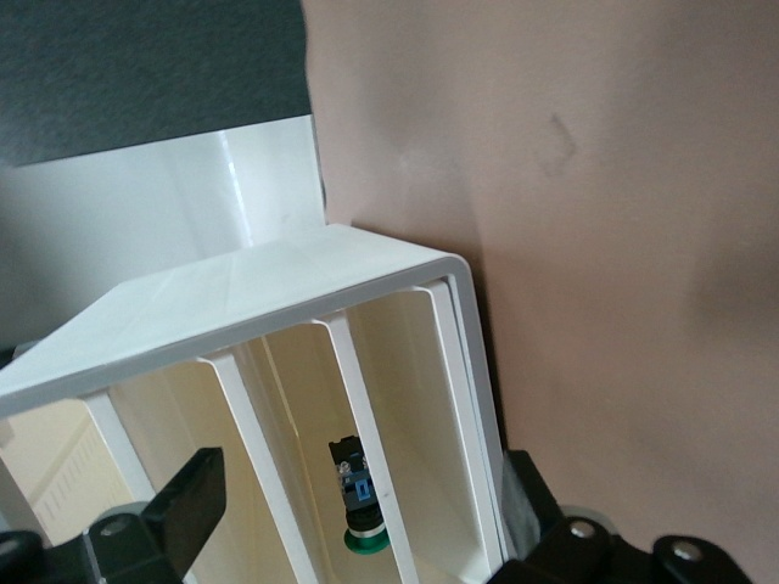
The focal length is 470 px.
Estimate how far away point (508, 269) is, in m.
0.264
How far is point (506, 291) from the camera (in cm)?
27.2
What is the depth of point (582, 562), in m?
0.093
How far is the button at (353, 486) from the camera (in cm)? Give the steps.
True span ≈ 8.8 cm
Edge pixels: (341, 439), (370, 553)
Apparent span = √((370 − 341)² + (553 − 439)²) = 118 px
Depth = focal length × true span ÷ apparent span = 470 × 8.8 ÷ 118 = 35.1 cm
